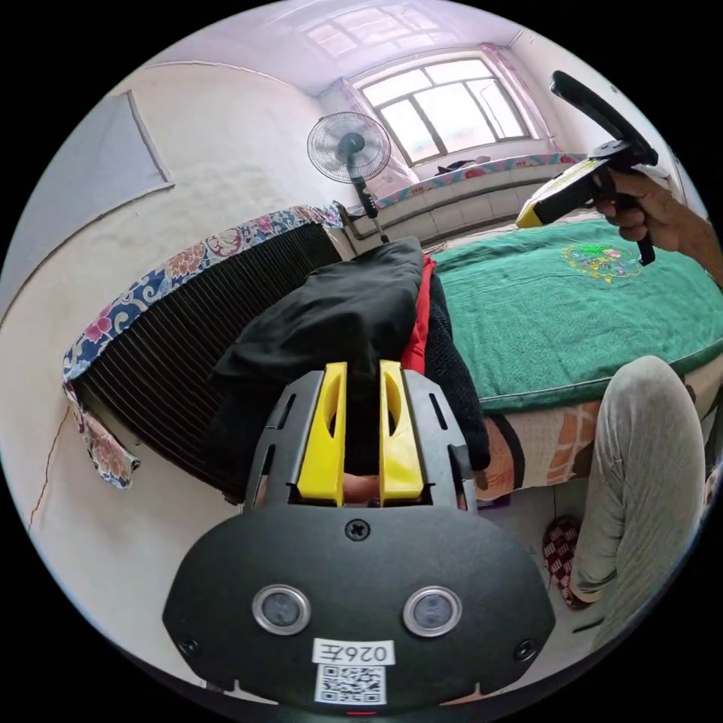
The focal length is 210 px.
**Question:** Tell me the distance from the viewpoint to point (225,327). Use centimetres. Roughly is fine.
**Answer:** 67 centimetres

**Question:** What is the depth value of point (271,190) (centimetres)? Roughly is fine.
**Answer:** 101 centimetres

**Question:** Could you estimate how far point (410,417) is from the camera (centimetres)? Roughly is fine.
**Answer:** 9 centimetres

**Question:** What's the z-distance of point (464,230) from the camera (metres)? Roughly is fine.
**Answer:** 1.35 metres

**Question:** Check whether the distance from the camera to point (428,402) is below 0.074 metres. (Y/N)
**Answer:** N

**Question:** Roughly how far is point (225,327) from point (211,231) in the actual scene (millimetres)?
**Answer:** 533 millimetres

